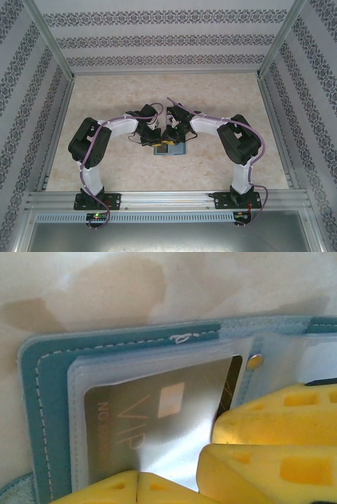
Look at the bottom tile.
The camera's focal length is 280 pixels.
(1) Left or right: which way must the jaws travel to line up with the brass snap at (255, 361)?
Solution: Easy: right.
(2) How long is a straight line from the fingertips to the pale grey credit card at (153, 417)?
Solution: Looks like 26 millimeters.
